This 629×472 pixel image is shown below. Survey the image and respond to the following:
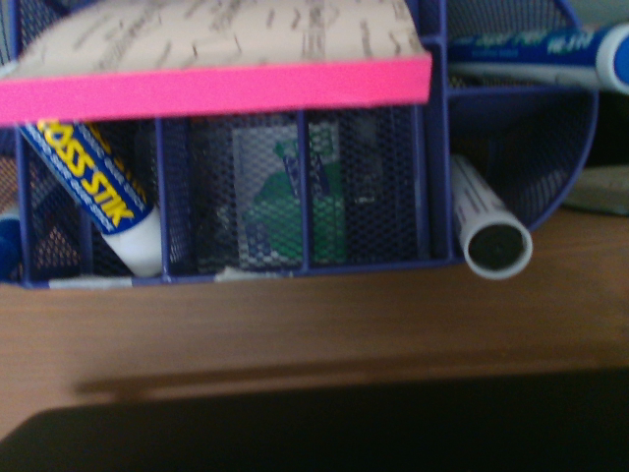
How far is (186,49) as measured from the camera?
16.3 cm

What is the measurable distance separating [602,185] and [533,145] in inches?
2.47

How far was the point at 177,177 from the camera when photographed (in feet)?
0.724

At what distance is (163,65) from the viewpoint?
15.4cm

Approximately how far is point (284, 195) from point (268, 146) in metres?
0.021

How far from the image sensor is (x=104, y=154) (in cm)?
19.3

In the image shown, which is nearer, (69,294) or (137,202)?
(137,202)

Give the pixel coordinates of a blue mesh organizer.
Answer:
(295, 236)

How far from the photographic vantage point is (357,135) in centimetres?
23.7

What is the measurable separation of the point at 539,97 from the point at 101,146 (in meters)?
0.143

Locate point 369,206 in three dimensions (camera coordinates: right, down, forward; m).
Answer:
(0.021, -0.009, 0.238)

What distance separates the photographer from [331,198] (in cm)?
23.8

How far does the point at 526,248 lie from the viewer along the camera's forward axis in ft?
0.568

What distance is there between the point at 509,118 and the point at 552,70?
0.049 metres

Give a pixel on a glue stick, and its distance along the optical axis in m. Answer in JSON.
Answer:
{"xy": [98, 197], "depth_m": 0.199}

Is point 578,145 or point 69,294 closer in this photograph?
point 578,145

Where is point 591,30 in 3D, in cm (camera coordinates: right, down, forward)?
(7.7, -5.6, 16.9)

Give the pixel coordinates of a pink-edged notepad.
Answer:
(217, 88)

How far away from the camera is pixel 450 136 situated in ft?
0.880
